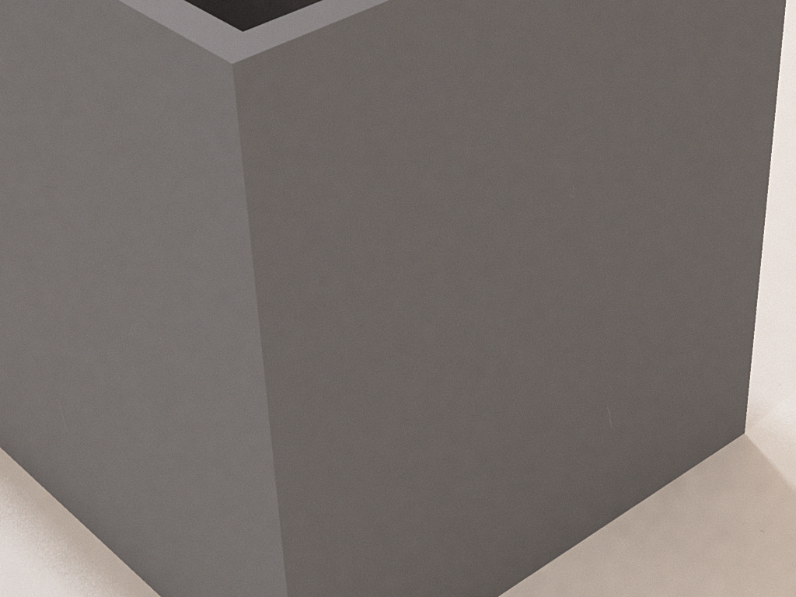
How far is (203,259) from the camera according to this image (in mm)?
446

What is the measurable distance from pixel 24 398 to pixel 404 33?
231mm

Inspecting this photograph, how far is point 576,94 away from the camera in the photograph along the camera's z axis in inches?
18.93

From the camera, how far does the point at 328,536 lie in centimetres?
49.1

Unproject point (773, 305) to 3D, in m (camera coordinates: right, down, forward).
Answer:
(0.147, 0.003, 0.687)

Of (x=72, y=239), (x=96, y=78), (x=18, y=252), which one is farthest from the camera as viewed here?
(x=18, y=252)

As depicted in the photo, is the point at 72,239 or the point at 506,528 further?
the point at 506,528

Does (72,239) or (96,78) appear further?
(72,239)

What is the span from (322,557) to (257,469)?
0.125 feet

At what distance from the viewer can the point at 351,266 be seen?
17.72 inches

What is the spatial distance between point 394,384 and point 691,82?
0.13 meters

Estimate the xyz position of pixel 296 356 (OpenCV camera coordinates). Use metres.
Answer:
(-0.026, 0.015, 0.451)

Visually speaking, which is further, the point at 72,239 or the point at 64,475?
the point at 64,475

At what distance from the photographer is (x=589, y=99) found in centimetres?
48.6

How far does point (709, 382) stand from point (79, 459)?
0.21m

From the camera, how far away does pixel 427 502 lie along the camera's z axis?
516 millimetres

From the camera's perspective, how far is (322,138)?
424 mm

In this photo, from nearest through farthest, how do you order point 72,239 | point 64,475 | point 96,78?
1. point 96,78
2. point 72,239
3. point 64,475

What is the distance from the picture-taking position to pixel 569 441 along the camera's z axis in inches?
21.72

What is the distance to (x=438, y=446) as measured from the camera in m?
0.51

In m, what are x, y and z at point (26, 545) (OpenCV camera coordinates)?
(-0.125, 0.083, 0.591)

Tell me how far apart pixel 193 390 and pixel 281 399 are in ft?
0.13

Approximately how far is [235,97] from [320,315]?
73 millimetres
